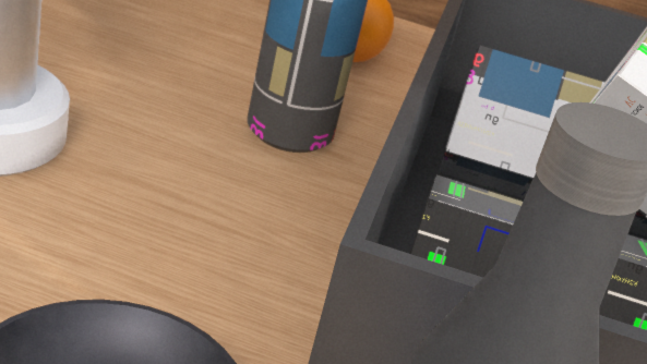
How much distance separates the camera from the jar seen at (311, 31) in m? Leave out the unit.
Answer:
0.631
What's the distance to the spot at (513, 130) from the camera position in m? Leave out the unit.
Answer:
0.626
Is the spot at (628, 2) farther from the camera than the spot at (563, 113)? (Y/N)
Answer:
Y
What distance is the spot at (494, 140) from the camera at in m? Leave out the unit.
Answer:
0.625
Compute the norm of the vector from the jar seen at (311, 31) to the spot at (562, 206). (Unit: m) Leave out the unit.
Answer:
0.385
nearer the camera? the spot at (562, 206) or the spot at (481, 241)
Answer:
spot at (562, 206)
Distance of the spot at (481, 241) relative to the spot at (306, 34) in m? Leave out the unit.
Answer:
0.200
